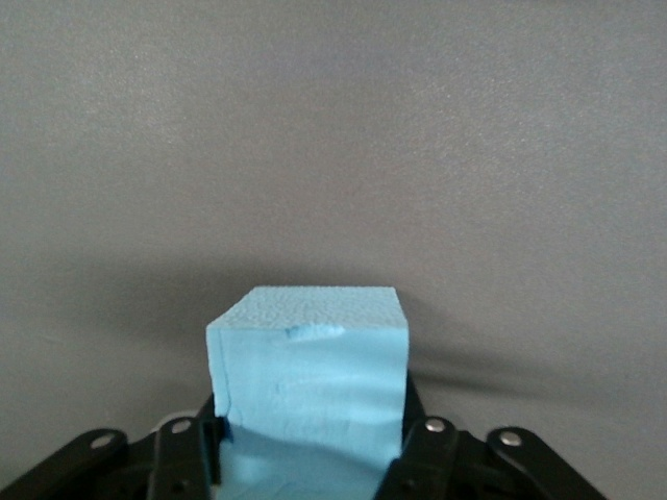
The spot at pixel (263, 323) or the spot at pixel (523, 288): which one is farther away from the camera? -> The spot at pixel (523, 288) is deeper.
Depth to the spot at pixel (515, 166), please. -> It's about 0.164 m away.
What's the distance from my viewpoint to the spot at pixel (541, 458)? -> The spot at pixel (541, 458) sits about 0.097 m away.
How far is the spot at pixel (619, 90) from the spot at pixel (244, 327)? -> Just about 0.169 m.
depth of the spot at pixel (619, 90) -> Roughly 0.159 m.
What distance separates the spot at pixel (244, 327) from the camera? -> About 0.113 m.
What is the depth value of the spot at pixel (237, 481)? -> I'd estimate 0.120 m.
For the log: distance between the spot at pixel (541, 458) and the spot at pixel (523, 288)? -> My estimate is 0.084 m.
